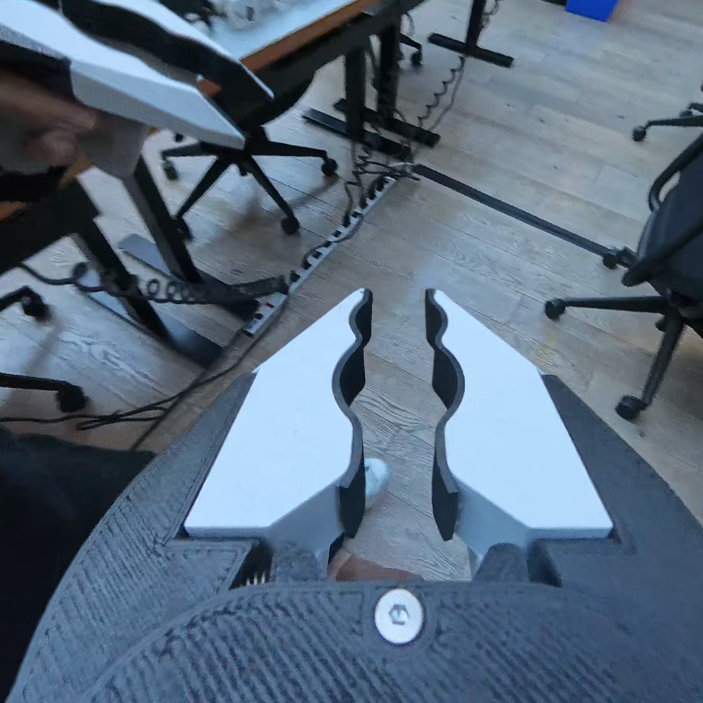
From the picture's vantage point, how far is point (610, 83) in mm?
2208

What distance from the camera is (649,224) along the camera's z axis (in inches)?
42.16

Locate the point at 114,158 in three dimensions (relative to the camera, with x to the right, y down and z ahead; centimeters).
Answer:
(-11.1, -9.3, 20.6)

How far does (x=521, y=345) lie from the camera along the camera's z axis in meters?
1.30

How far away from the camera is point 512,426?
0.08 m

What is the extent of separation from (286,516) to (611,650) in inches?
1.81

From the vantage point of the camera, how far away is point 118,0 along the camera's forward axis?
0.20m

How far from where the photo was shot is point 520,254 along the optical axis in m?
1.50

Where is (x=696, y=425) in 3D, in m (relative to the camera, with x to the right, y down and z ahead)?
(1.044, 0.221, 1.135)

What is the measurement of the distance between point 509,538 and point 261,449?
0.04 metres

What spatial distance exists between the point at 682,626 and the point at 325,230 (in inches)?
63.44

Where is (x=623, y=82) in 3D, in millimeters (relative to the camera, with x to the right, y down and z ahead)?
(1646, -1631, 2210)

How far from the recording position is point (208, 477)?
7.5 centimetres

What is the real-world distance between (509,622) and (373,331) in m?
1.30

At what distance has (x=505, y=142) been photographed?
6.166ft

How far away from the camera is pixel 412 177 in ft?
5.50

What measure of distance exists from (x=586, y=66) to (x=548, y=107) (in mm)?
650
